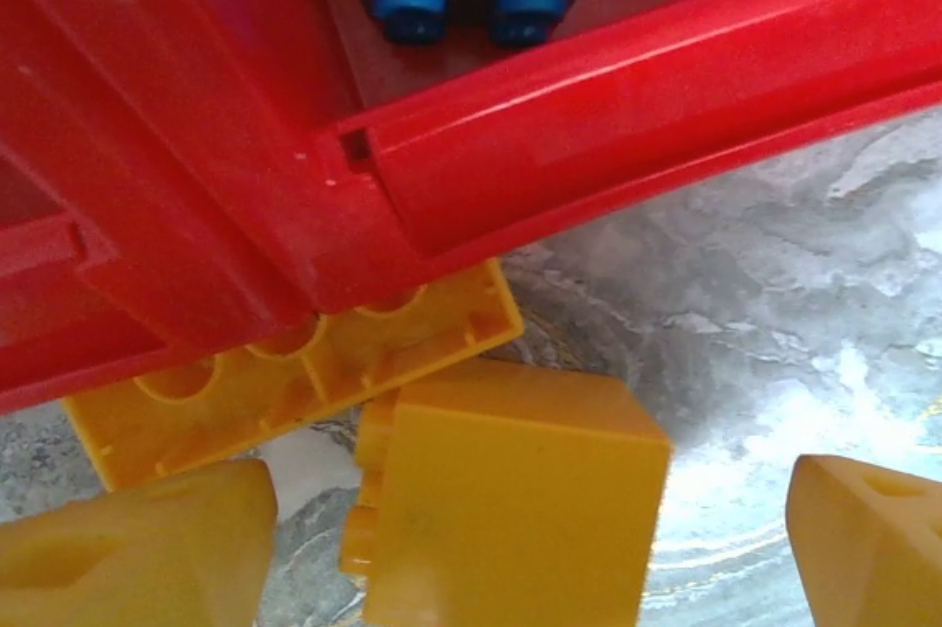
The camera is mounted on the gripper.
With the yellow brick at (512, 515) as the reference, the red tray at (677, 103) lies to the right in the picture.
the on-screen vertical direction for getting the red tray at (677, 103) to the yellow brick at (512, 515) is down
